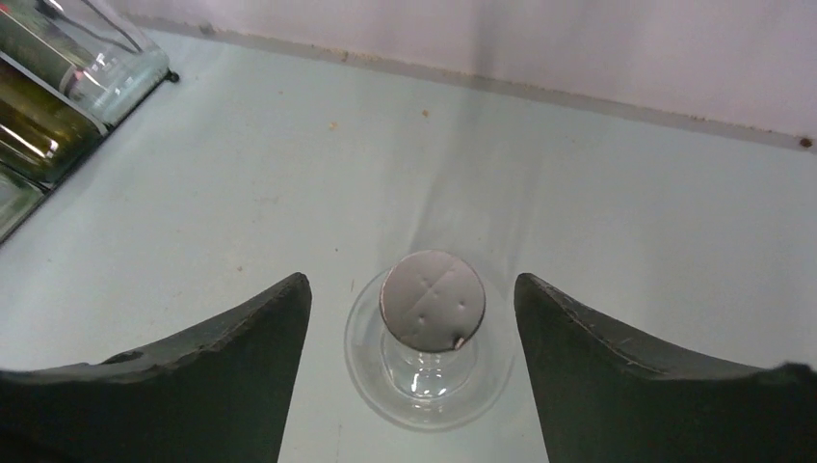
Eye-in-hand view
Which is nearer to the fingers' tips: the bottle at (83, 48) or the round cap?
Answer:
The round cap
